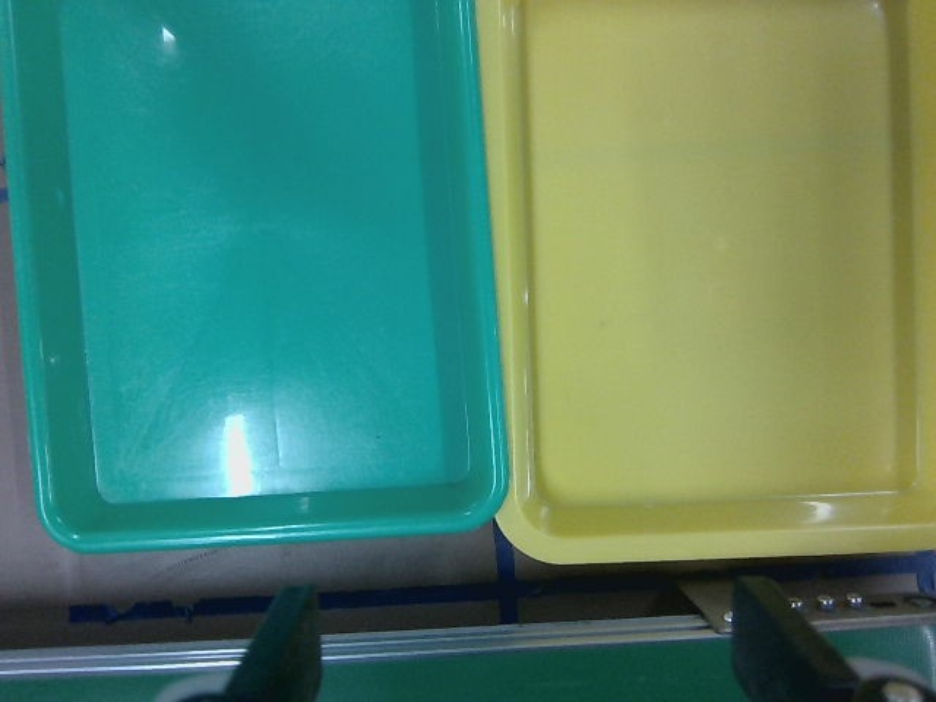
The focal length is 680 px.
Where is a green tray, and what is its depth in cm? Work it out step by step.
Position in the image: (249, 186)
Opposite edges: (17, 280), (490, 248)
Size in pixels = sqrt((490 - 17)^2 + (280 - 248)^2) = 474 px
Actual size: about 24.5 cm
Depth = focal length * actual size / size in pixels = 680 * 24.5 / 474 = 35.1 cm
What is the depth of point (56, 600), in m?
0.38
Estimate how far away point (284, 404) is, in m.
0.37
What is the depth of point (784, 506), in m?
0.37
